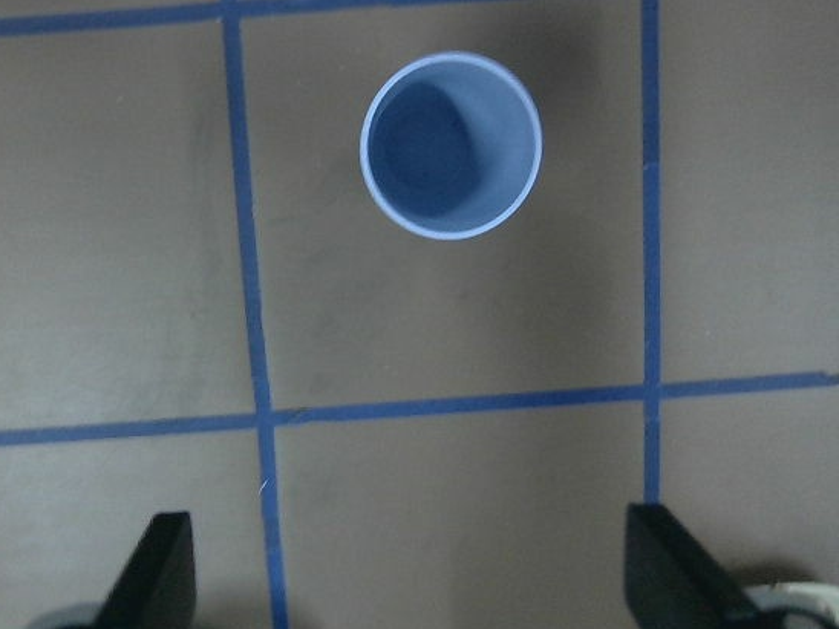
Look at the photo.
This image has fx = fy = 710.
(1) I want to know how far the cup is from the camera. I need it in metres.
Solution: 0.400
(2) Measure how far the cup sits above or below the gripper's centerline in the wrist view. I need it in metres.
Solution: up by 0.104
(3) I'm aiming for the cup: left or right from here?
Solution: right
